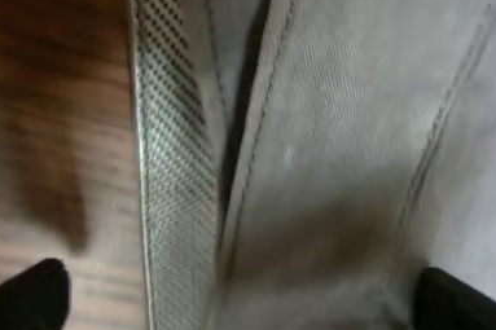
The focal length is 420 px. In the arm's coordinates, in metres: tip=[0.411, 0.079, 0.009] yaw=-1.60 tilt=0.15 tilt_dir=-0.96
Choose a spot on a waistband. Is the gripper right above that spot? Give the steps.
Waistband: pixel (178, 159)
Going straight down, the gripper lands at: (234, 250)
Gap right in the picture ~ -0.013 m
Gap up in the picture ~ 0.026 m
Picture right, in the arm's axes = (cos(yaw), sin(yaw)) = (cos(-1.60), sin(-1.60)) = (-0.029, -1.000)
Picture up, in the arm's axes = (-sin(yaw), cos(yaw)) = (1.000, -0.029)
Move = gap right * picture right + gap up * picture up = -0.013 * (-0.029, -1.000) + 0.026 * (1.000, -0.029) = (0.026, 0.012) m
Target = tip + move = (0.411, 0.079) + (0.026, 0.012) = (0.437, 0.091) m
Distance to move = sqrt(0.026**2 + 0.012**2) = 0.029 m
Lined up (within 0.02 m)? 0.029 >= 0.02, so no
